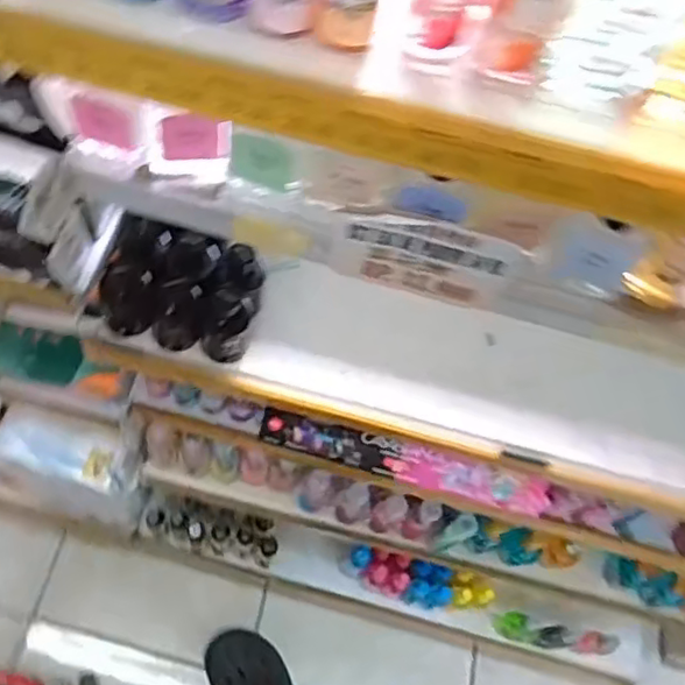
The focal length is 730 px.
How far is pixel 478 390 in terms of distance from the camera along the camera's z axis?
32.99 inches

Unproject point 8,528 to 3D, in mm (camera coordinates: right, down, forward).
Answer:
(-631, 343, 1388)

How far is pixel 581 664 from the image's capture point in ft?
4.207

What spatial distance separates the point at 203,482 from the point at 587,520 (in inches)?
22.01

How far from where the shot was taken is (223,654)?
1327 millimetres

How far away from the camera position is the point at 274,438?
79.7 cm

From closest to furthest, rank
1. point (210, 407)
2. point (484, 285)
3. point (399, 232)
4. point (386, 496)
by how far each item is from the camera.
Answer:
point (399, 232), point (484, 285), point (210, 407), point (386, 496)

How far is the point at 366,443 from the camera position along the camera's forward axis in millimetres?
785

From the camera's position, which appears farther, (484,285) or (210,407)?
(210,407)

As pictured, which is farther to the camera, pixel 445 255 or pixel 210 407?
pixel 210 407

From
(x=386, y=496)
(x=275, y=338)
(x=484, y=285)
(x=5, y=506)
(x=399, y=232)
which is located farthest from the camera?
(x=5, y=506)

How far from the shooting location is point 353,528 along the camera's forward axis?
1.157 m

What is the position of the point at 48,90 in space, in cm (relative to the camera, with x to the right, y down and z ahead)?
(-21.8, -18.6, 50.0)

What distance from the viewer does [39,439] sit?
3.481ft

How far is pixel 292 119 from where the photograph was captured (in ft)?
1.239

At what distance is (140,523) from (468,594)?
1.840ft

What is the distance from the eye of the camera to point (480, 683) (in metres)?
1.401

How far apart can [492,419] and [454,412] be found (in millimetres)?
41

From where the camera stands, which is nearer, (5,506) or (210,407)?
(210,407)

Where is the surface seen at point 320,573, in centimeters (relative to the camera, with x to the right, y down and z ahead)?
(-4.3, 37.8, 129.9)

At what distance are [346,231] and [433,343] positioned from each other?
0.352 meters

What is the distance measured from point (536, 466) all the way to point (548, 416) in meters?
0.083

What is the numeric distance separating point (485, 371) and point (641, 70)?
473mm
